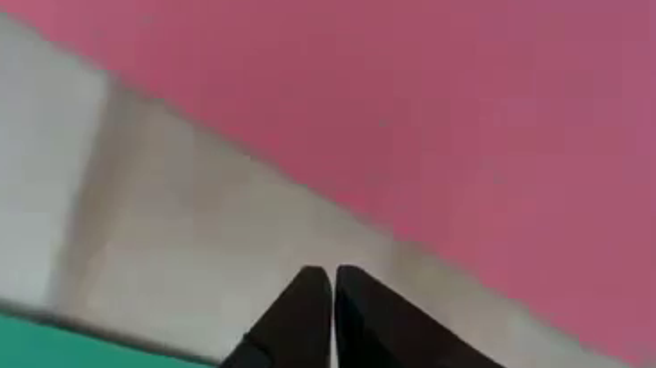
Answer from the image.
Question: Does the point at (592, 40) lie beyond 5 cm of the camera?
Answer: yes

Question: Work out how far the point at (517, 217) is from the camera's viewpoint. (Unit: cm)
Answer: 12.7

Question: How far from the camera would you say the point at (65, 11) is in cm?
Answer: 10.8

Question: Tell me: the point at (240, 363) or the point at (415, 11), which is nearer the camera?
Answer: point at (240, 363)

